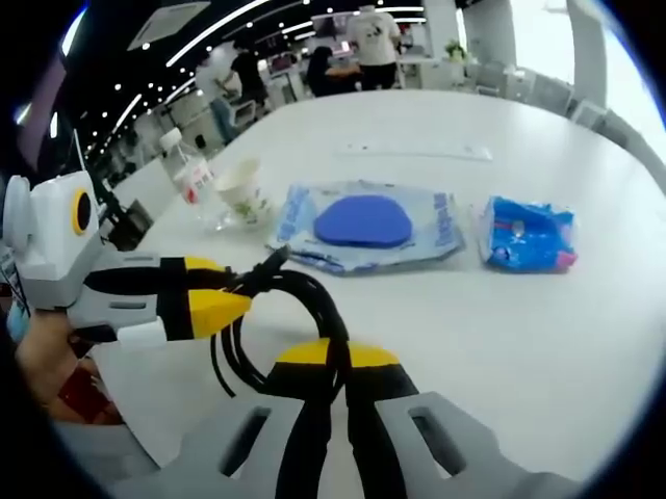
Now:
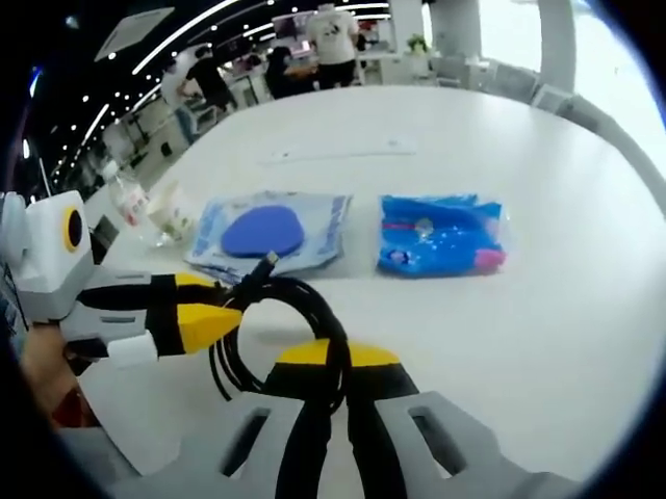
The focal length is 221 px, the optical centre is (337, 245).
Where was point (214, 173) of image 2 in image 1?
[281, 159]
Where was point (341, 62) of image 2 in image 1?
[383, 65]
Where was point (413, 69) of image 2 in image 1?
[452, 75]
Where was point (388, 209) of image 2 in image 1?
[498, 209]
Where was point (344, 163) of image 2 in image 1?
[429, 163]
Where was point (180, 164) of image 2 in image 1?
[232, 151]
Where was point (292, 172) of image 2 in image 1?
[377, 165]
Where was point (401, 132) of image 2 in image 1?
[471, 139]
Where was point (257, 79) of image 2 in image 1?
[295, 77]
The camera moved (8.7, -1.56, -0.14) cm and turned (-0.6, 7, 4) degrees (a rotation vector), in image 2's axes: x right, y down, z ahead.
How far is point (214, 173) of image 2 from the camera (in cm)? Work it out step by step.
Same point in image 1: (281, 159)
Lens distortion: too large to triangulate
Depth by eye ≈ 41.6 cm
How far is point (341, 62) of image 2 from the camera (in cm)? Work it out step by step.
Same point in image 1: (383, 65)
Lens distortion: too large to triangulate
Depth by eye ≈ 175.2 cm
